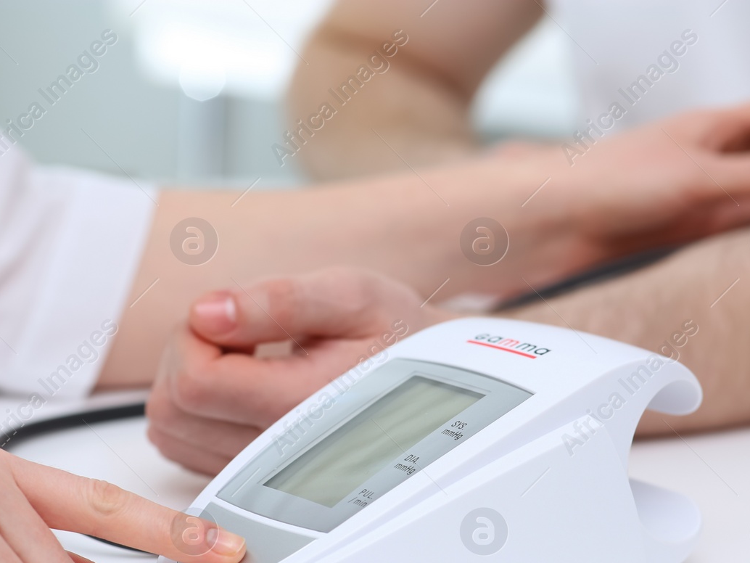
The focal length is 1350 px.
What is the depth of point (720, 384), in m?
0.55
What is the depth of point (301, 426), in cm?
41.9
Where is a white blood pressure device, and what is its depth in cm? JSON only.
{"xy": [444, 490], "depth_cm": 36.9}
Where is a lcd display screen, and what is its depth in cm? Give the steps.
Position in the image: (371, 439)
Edge pixels: (287, 492), (461, 388)
Apparent span = sqrt((461 - 287)^2 + (492 - 388)^2) = 203 px
Real span: about 6.0 cm
Depth = focal length * real span / apparent span = 1350 * 6.0 / 203 = 39.9 cm
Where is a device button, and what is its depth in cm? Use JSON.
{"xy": [256, 549], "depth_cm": 37.6}
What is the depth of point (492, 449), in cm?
37.5
